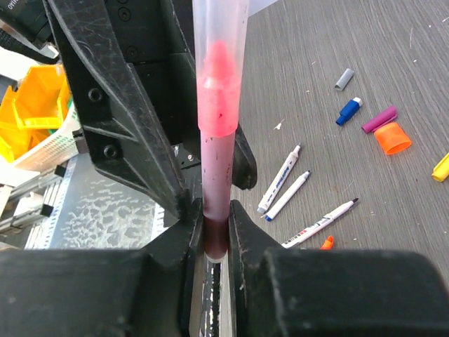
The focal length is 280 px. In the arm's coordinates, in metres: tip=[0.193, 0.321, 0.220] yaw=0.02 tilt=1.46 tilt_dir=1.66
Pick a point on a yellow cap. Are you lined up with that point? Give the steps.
Yellow cap: at (440, 173)
Spot straight below the gripper: (216, 204)
Error right in the image ~ 0.144 m
Error up in the image ~ 0.077 m
Image right, in the arm's axes = (cos(yaw), sin(yaw)) = (cos(0.02), sin(0.02)) = (1.000, 0.020)
Image up, in the arm's axes = (-sin(yaw), cos(yaw)) = (-0.020, 1.000)
Move = error right * image right + error up * image up = 0.144 * (1.000, 0.020) + 0.077 * (-0.020, 1.000) = (0.142, 0.080) m
New position = tip + move = (0.193, 0.321) + (0.142, 0.080) = (0.335, 0.401) m
Length of the move = sqrt(0.142**2 + 0.080**2) = 0.163 m
Lined up (within 0.02 m)? 0.163 >= 0.02, so no
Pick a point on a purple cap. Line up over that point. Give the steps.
Purple cap: at (389, 115)
Spot straight below the gripper: (216, 204)
Error right in the image ~ 0.124 m
Error up in the image ~ 0.165 m
Image right, in the arm's axes = (cos(yaw), sin(yaw)) = (cos(0.02), sin(0.02)) = (1.000, 0.020)
Image up, in the arm's axes = (-sin(yaw), cos(yaw)) = (-0.020, 1.000)
Move = error right * image right + error up * image up = 0.124 * (1.000, 0.020) + 0.165 * (-0.020, 1.000) = (0.121, 0.167) m
New position = tip + move = (0.193, 0.321) + (0.121, 0.167) = (0.314, 0.488) m
Length of the move = sqrt(0.121**2 + 0.167**2) = 0.206 m
Lined up to begin with (within 0.02 m)? 0.206 >= 0.02, so no
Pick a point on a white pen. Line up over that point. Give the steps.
White pen: at (265, 203)
Spot straight below the gripper: (216, 204)
Error right in the image ~ -0.044 m (measured parallel to the ground, though from here the point appears right of the landing spot)
Error up in the image ~ 0.095 m
Image right, in the arm's axes = (cos(yaw), sin(yaw)) = (cos(0.02), sin(0.02)) = (1.000, 0.020)
Image up, in the arm's axes = (-sin(yaw), cos(yaw)) = (-0.020, 1.000)
Move = error right * image right + error up * image up = -0.044 * (1.000, 0.020) + 0.095 * (-0.020, 1.000) = (-0.046, 0.094) m
New position = tip + move = (0.193, 0.321) + (-0.046, 0.094) = (0.147, 0.415) m
Length of the move = sqrt((-0.046)**2 + 0.094**2) = 0.105 m
Lined up to begin with (within 0.02 m)? 0.105 >= 0.02, so no
